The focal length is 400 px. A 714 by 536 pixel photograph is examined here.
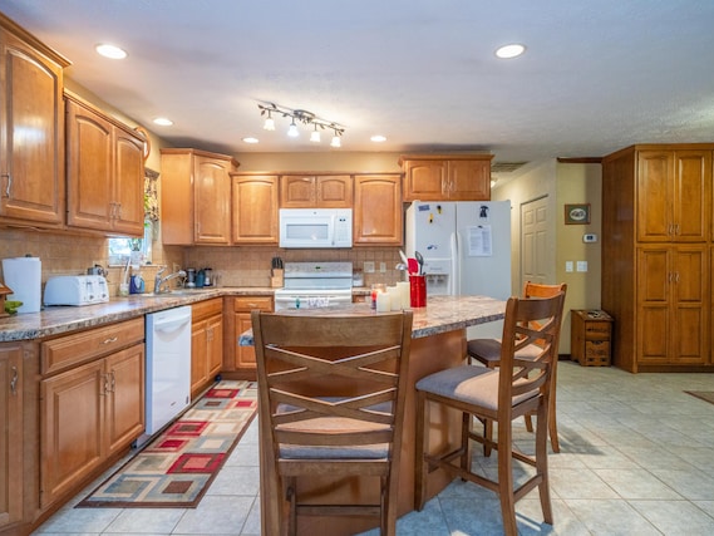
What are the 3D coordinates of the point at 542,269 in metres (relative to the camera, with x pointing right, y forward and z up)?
(2.30, 4.96, -0.02)

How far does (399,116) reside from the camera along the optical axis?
11.0 feet

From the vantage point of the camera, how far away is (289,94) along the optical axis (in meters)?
2.94

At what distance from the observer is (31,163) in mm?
1966

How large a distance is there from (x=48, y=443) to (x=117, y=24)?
2.05 meters

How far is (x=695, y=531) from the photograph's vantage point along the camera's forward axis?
5.59 feet

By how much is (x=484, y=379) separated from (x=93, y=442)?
192 centimetres

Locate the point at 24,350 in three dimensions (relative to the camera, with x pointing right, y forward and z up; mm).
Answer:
(-1333, 1568, -332)

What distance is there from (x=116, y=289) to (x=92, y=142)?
50.7 inches

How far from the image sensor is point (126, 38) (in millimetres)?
2169

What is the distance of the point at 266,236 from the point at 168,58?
205cm

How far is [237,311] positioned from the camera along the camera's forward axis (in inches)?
150

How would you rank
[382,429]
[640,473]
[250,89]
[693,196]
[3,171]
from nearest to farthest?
[382,429]
[3,171]
[640,473]
[250,89]
[693,196]

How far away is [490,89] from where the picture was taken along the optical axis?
2.84 meters

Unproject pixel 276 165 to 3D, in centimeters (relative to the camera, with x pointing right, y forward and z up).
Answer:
(-91, 450, 117)

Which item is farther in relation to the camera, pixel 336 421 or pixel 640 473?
pixel 640 473

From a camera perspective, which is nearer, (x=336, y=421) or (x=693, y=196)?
(x=336, y=421)

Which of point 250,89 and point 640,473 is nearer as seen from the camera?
point 640,473

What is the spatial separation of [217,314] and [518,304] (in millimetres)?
2938

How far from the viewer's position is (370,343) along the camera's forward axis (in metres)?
1.07

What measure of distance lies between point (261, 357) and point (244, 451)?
1.63 meters

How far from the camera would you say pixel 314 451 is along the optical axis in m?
1.18

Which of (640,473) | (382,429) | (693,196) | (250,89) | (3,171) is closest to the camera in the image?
(382,429)
